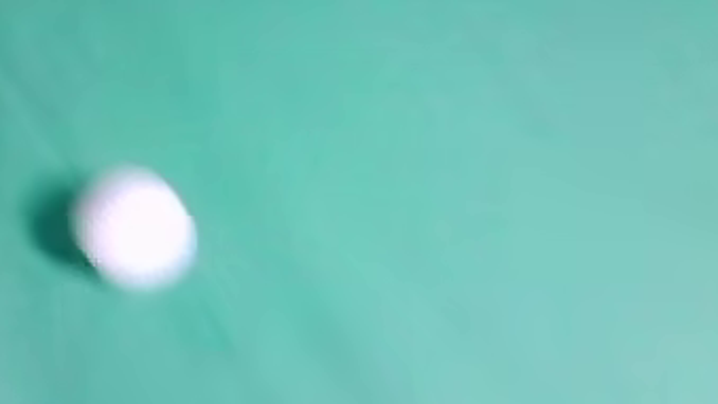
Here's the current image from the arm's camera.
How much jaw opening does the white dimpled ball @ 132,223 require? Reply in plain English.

The white dimpled ball @ 132,223 measures 0.041 metres across.

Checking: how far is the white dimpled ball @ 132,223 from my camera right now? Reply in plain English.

From the lens, the white dimpled ball @ 132,223 is about 0.386 metres away.

